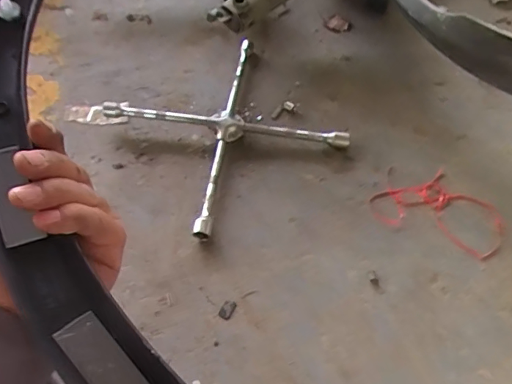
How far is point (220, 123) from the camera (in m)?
0.814
